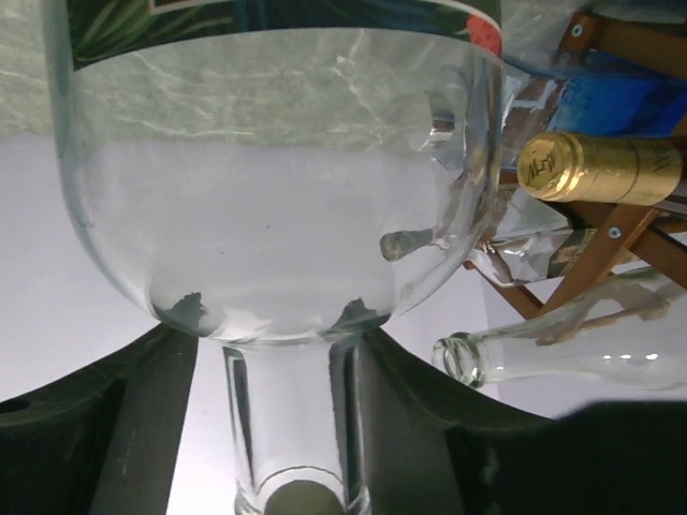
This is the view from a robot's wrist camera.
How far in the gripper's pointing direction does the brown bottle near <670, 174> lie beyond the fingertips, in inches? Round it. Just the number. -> 3
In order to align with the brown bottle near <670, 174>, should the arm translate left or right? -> right
